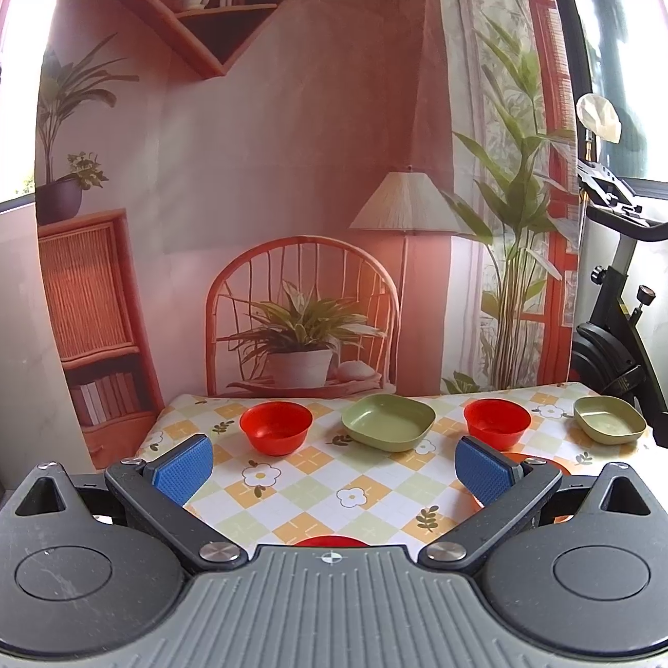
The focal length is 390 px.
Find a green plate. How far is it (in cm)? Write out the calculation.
Location: (392, 423)
Opposite edges: (346, 409), (426, 433)
Size in pixels = sqrt((426 - 346)^2 + (433 - 409)^2) = 84 px
Actual size ≈ 14.9 cm
Depth = focal length * actual size / size in pixels = 390 * 14.9 / 84 = 69.2 cm
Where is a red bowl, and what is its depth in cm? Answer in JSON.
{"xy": [275, 427], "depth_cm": 65.3}
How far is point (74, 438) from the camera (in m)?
1.064
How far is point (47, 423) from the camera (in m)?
1.023
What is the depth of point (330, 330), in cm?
82.8
